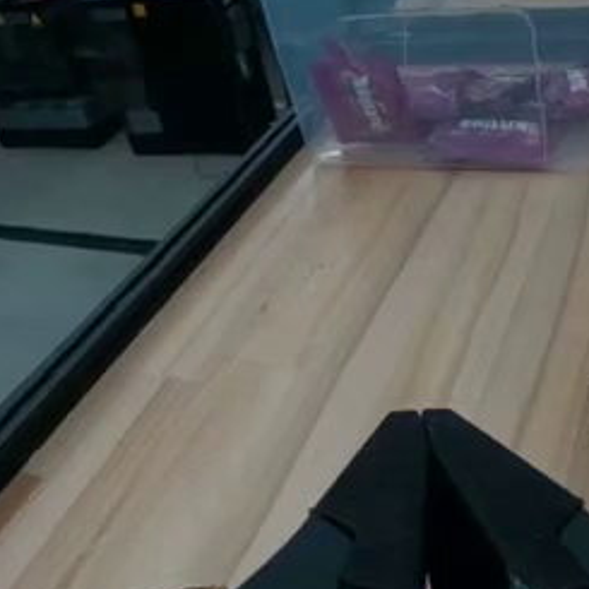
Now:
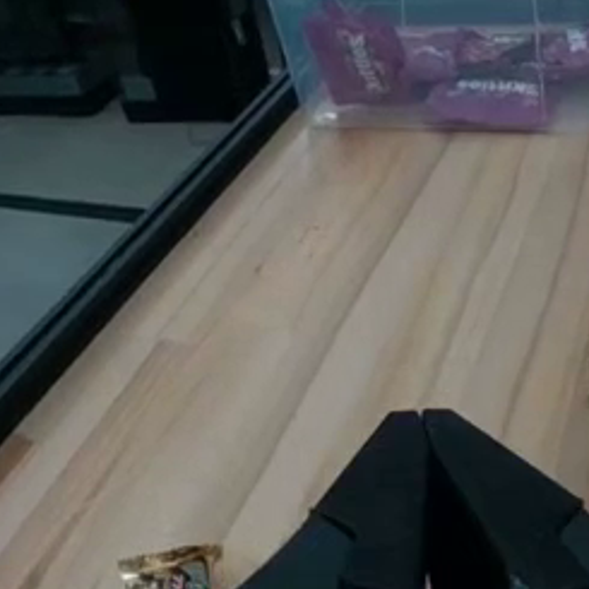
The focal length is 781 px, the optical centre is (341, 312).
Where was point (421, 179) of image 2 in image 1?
[425, 217]
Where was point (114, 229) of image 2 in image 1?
[125, 262]
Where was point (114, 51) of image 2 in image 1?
[121, 85]
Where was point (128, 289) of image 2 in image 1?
[135, 327]
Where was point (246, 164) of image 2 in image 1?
[252, 202]
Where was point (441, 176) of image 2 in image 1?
[443, 215]
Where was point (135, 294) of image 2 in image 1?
[142, 332]
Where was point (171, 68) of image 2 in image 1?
[177, 101]
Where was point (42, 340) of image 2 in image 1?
[49, 378]
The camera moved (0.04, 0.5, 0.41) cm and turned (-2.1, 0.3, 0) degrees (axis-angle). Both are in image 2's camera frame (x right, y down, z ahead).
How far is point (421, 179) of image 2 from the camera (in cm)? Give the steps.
Same point in image 1: (425, 217)
Lens distortion: small
Corrected for the turn = (425, 217) rotated by (2.1, -0.3, 0) degrees = (421, 188)
Disparity in y = 188 - 179 = 9 px, too small to triangulate
Depth ≈ 48.5 cm
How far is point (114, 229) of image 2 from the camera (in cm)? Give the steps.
Same point in image 1: (125, 262)
Lens distortion: small
Corrected for the turn = (125, 262) rotated by (2.1, -0.3, 0) degrees = (120, 233)
Disparity in x = 120 - 114 = 6 px, too small to triangulate
Depth ≈ 217.3 cm
